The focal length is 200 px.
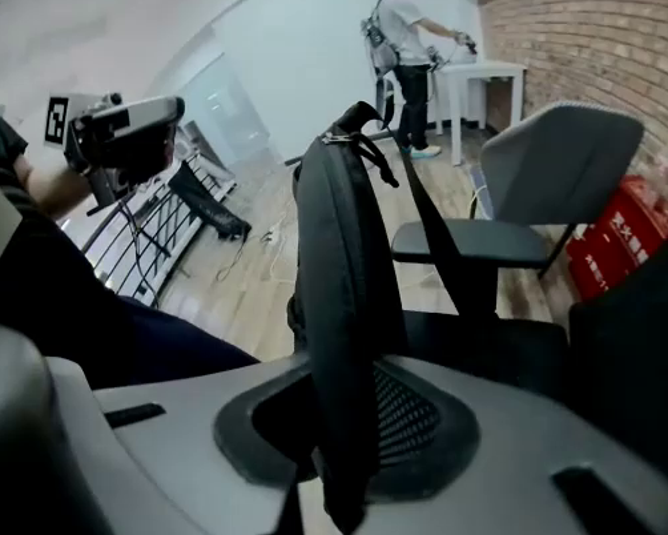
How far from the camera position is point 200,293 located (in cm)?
158.8

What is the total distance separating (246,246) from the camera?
1.72 meters

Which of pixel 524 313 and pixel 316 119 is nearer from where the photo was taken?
pixel 524 313

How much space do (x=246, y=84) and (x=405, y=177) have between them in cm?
218.4

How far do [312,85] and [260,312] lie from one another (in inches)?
91.56

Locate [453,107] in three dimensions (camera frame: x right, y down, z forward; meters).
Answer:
(0.810, -1.105, 1.008)

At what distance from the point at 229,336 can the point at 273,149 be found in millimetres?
2437

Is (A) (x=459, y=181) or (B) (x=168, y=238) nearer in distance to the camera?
(A) (x=459, y=181)

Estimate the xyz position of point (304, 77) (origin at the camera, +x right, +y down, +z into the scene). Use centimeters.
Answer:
(-36.4, -204.7, 166.2)

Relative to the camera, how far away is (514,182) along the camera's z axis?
0.34 meters

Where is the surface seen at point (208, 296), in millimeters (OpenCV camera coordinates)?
(-1030, 242, 1520)

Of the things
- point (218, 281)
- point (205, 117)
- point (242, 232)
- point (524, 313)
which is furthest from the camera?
point (205, 117)

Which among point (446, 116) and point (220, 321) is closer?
point (220, 321)

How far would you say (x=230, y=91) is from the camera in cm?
243.6

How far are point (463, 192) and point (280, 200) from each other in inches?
67.73

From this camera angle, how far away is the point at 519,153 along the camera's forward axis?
0.28 metres

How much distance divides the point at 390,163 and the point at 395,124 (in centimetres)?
65.0

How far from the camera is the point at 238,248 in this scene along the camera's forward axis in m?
1.76

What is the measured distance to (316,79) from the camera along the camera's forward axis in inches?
65.25

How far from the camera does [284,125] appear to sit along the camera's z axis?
7.152 feet

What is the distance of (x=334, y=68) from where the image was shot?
5.032 feet

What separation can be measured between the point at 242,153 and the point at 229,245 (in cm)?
265.7

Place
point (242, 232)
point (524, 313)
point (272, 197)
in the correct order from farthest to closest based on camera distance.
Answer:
point (272, 197), point (242, 232), point (524, 313)
